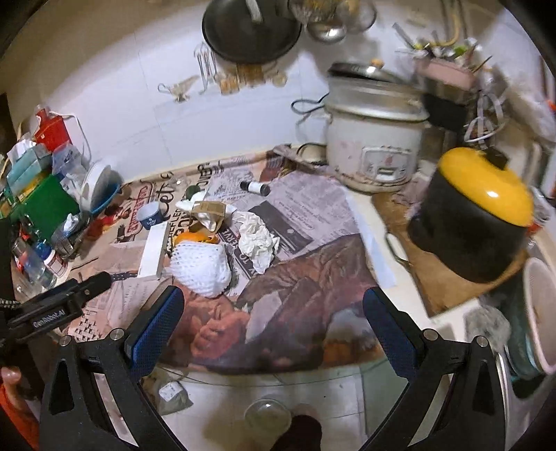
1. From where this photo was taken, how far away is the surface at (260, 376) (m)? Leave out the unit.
0.241
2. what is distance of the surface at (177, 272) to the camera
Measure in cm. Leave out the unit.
31.2
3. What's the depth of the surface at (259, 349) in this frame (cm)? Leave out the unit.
25.6
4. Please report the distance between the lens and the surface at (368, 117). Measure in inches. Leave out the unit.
12.9
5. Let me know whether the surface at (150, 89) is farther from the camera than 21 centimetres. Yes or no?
yes
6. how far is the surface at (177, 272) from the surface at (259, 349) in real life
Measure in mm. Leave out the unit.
172
